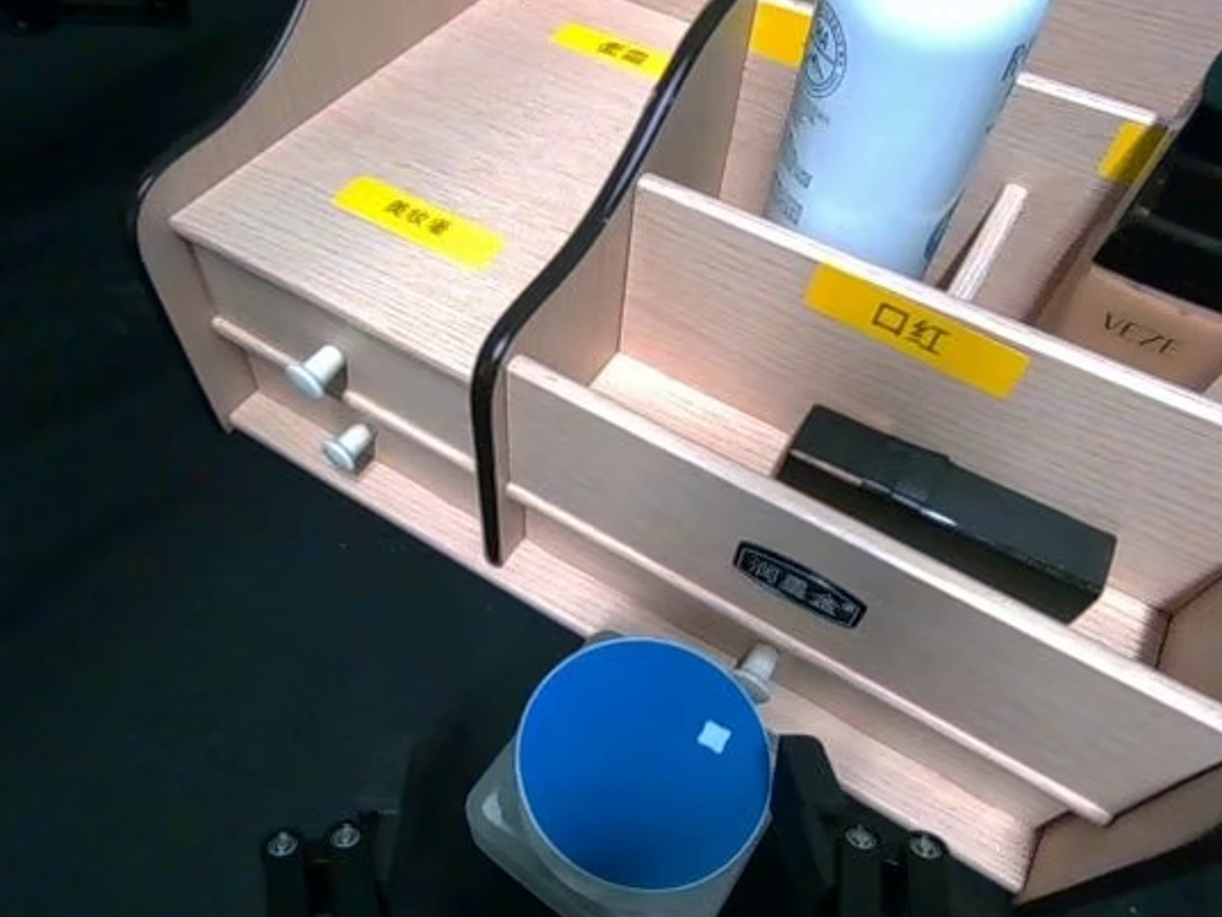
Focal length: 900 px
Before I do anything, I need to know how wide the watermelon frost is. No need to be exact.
approximately 53 mm
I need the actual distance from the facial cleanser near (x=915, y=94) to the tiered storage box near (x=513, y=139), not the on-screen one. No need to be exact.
approximately 123 mm
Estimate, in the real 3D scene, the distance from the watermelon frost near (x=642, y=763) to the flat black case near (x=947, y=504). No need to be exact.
approximately 95 mm
